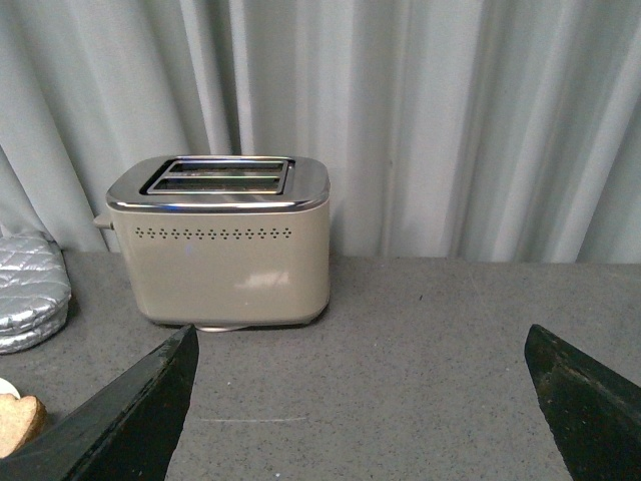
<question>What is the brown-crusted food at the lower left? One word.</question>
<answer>Bread</answer>
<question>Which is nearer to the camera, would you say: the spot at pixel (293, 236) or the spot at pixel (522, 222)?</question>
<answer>Closer: the spot at pixel (293, 236)</answer>
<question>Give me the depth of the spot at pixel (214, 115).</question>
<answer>Estimated at 56.3 cm.</answer>
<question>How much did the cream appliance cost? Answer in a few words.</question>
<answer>Can't tell from the photo.</answer>
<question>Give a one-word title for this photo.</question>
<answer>Toaster</answer>
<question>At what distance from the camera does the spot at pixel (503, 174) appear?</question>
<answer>That's 60.3 cm.</answer>
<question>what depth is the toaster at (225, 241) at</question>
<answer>The toaster at (225, 241) sits about 42.8 cm away.</answer>
